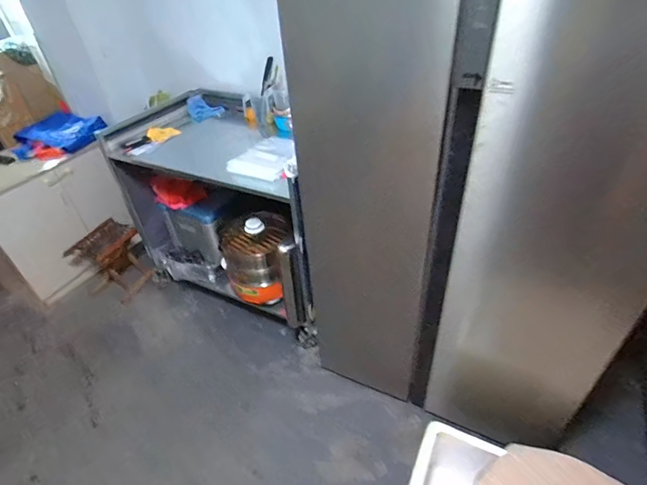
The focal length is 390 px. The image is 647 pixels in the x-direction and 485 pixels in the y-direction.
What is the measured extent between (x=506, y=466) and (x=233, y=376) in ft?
3.556

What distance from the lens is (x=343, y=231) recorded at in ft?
4.090

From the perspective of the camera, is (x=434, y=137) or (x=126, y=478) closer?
(x=434, y=137)

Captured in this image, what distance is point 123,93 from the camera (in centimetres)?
208.6

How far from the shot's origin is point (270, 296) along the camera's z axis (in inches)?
66.11

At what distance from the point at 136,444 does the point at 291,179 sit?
47.40 inches

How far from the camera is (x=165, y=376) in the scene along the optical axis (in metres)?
1.722

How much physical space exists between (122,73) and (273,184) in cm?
132.1

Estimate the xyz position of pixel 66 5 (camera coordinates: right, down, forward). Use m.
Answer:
(-1.197, -1.101, 1.794)

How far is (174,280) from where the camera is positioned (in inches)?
79.48

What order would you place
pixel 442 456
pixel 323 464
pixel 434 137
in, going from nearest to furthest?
pixel 434 137
pixel 442 456
pixel 323 464

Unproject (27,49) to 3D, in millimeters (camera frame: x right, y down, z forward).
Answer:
(-1549, -1010, 2019)

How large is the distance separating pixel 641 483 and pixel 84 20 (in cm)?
287.9

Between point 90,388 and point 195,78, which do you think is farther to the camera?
point 195,78

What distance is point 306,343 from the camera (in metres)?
1.723

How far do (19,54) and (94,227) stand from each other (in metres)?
0.969

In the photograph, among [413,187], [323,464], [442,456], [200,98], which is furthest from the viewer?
[200,98]

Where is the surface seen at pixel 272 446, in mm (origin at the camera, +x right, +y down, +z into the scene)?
(-189, 753, 1425)

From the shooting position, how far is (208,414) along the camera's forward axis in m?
1.579

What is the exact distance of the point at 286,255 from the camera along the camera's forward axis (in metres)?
1.392

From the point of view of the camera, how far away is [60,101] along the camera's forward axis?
216.0 centimetres

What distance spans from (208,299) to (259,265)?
0.486 metres

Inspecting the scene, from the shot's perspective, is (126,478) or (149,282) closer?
(126,478)
